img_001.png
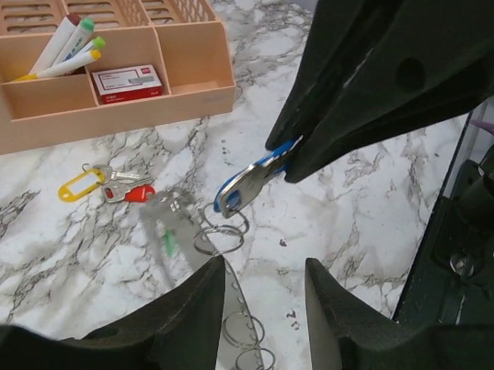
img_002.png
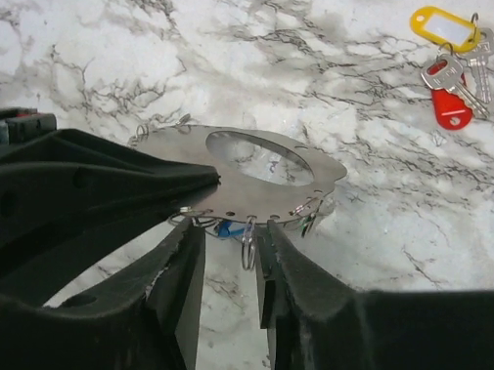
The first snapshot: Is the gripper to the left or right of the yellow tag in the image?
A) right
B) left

A)

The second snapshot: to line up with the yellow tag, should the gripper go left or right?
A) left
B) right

B)

